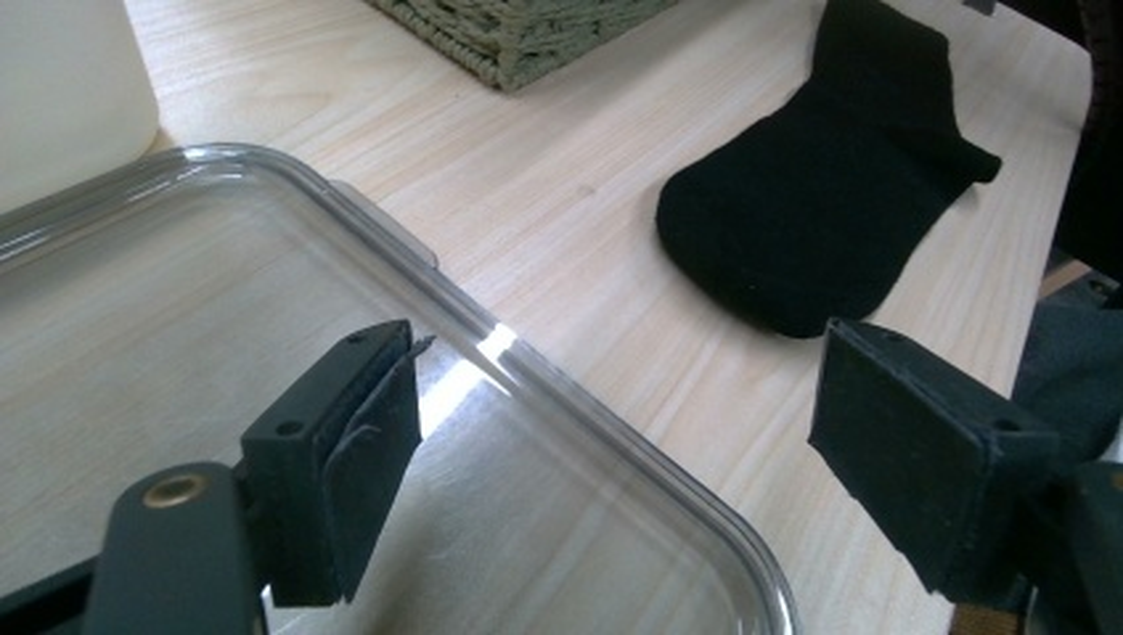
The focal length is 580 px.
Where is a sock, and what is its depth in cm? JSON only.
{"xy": [798, 218], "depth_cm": 20.8}
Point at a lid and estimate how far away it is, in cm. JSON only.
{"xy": [192, 271], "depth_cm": 14.7}
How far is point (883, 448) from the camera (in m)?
0.079
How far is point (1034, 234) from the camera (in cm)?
24.5
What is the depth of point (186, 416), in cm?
12.7
